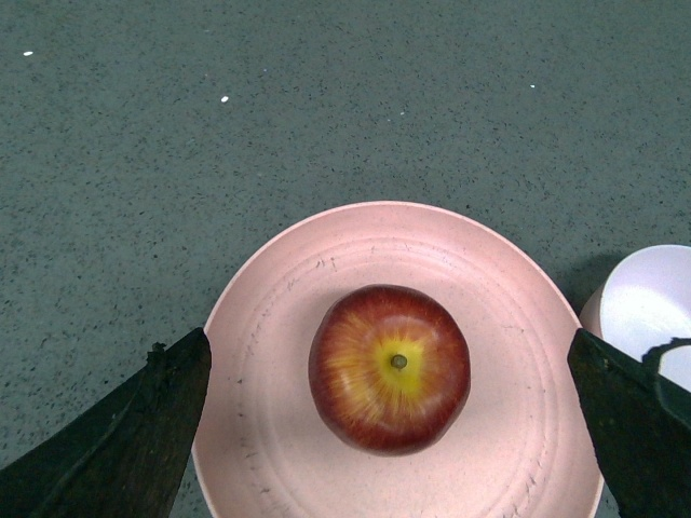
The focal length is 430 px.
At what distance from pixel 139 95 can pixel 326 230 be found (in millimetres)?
196

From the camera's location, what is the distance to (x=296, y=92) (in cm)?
34.6

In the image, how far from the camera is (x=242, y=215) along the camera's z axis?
0.295m

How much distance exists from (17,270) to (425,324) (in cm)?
25.3

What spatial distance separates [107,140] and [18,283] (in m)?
0.117

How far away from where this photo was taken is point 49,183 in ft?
0.965

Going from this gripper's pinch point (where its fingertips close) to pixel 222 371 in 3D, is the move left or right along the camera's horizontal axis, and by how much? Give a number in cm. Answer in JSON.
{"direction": "left", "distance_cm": 7.7}

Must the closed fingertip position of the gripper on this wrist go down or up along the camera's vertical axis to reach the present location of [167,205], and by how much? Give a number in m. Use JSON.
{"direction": "up", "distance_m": 0.059}

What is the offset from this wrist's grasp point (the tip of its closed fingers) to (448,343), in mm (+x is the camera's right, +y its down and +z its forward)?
(36, 16, 90)

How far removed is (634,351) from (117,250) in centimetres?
34.0

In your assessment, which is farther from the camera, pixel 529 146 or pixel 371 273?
pixel 529 146

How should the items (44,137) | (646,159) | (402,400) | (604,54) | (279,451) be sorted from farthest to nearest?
(604,54) → (646,159) → (44,137) → (279,451) → (402,400)

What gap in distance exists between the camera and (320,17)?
0.386m

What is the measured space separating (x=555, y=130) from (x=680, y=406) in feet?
1.101

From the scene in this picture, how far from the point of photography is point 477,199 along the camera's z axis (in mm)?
319

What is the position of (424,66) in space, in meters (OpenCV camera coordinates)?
(0.070, -0.173, 0.372)

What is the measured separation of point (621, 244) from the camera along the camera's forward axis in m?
0.315

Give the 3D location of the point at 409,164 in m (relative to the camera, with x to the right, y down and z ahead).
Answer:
(0.049, -0.076, 0.326)

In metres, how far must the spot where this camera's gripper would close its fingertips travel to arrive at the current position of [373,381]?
0.086

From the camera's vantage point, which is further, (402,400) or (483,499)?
(483,499)

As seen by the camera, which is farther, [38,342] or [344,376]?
[38,342]

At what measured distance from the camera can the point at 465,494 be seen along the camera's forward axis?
232 mm

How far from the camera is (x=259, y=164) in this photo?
0.314 meters

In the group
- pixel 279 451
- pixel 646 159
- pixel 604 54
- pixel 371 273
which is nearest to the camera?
pixel 279 451

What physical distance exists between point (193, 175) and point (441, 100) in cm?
20.7

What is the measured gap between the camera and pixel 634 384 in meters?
0.080

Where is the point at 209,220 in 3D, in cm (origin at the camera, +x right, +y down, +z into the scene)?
(-9.1, -3.0, 29.1)
